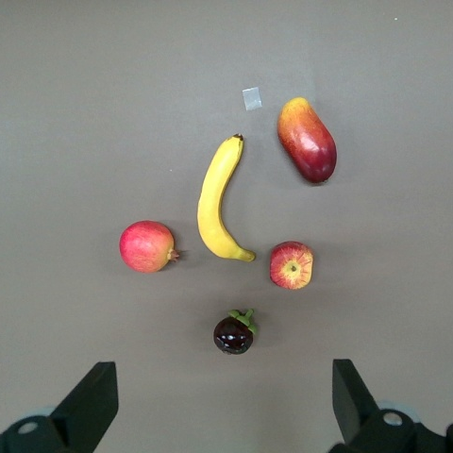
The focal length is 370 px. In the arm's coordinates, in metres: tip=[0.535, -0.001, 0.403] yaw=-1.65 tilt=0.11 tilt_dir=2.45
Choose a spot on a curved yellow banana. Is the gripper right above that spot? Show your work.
Curved yellow banana: at (216, 238)
Spot straight below the gripper: (260, 223)
Offset right in the picture ≈ -0.064 m
Offset up in the picture ≈ -0.016 m
Picture right, in the arm's axes = (cos(yaw), sin(yaw)) = (cos(-1.65), sin(-1.65)) = (-0.079, -0.997)
Picture up, in the arm's axes = (-sin(yaw), cos(yaw)) = (0.997, -0.079)
Move = offset right * picture right + offset up * picture up = -0.064 * (-0.079, -0.997) + (-0.016) * (0.997, -0.079) = (-0.011, 0.065) m
Goal = tip + move = (0.535, -0.001) + (-0.011, 0.065) = (0.524, 0.064) m
Distance to move = sqrt((-0.011)^2 + 0.065^2) = 0.066 m
Lined up (within 0.02 m)? 0.066 >= 0.02, so no
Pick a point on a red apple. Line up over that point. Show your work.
Red apple: at (290, 257)
Spot straight below the gripper: (260, 223)
Offset right in the picture ≈ 0.043 m
Offset up in the picture ≈ -0.038 m
Picture right, in the arm's axes = (cos(yaw), sin(yaw)) = (cos(-1.65), sin(-1.65)) = (-0.079, -0.997)
Picture up, in the arm's axes = (-sin(yaw), cos(yaw)) = (0.997, -0.079)
Move = offset right * picture right + offset up * picture up = 0.043 * (-0.079, -0.997) + (-0.038) * (0.997, -0.079) = (-0.041, -0.040) m
Goal = tip + move = (0.535, -0.001) + (-0.041, -0.040) = (0.494, -0.041) m
Distance to move = sqrt((-0.041)^2 + (-0.040)^2) = 0.057 m
Lined up before the move (within 0.02 m)? 0.057 >= 0.02, so no
